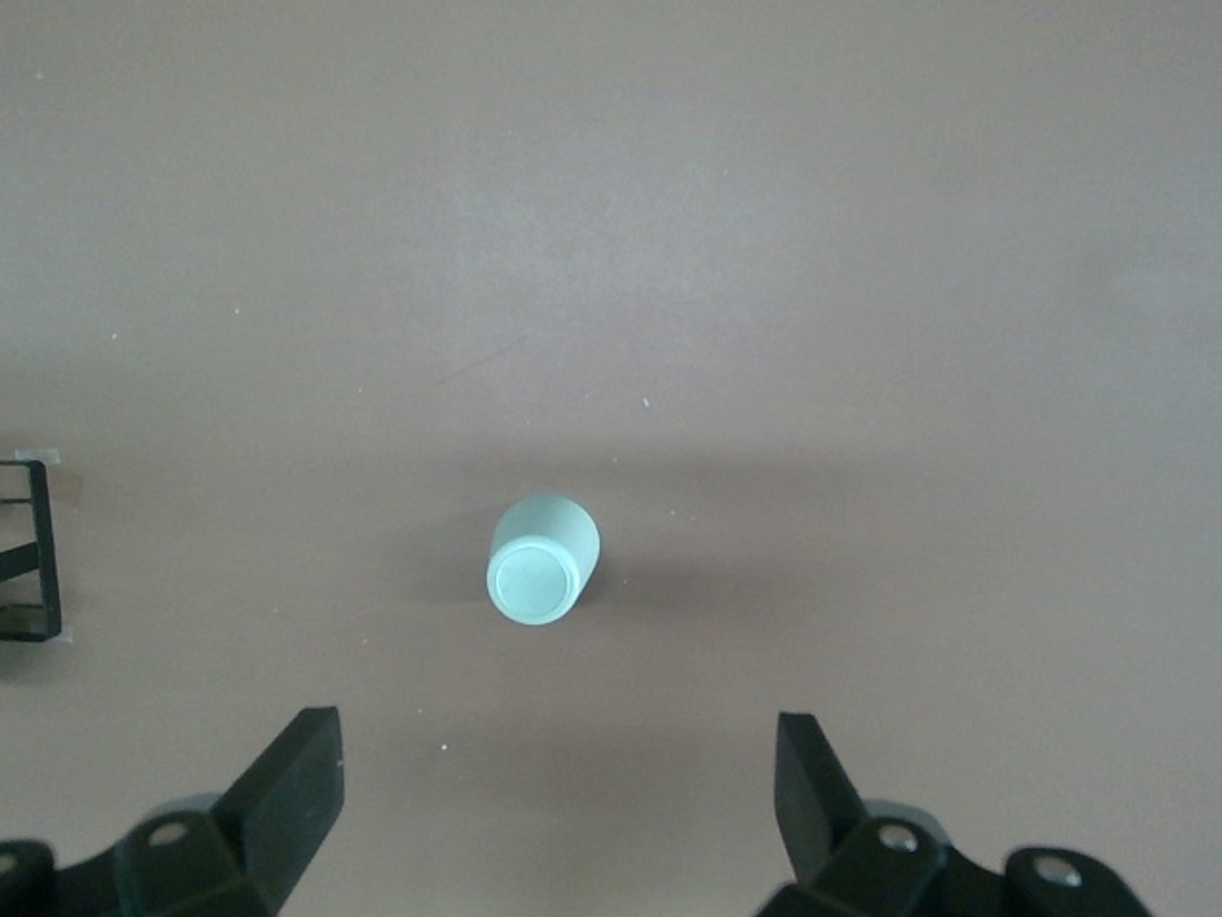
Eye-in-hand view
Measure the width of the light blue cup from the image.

61mm

